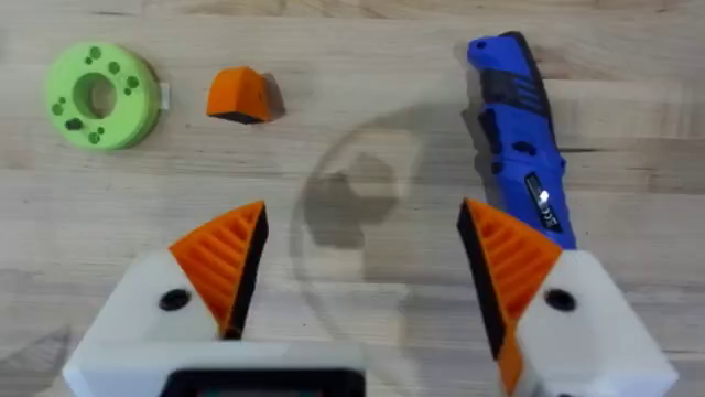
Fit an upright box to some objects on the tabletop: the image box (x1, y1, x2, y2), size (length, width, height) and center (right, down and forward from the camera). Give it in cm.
orange plastic block: [207, 67, 271, 125]; [3.8, 2.5, 8.8]; [-8.1, -7.5, 30.2] cm
green ring: [46, 42, 161, 150]; [8.9, 8.4, 2.5]; [-20.7, -8.5, 34.0] cm

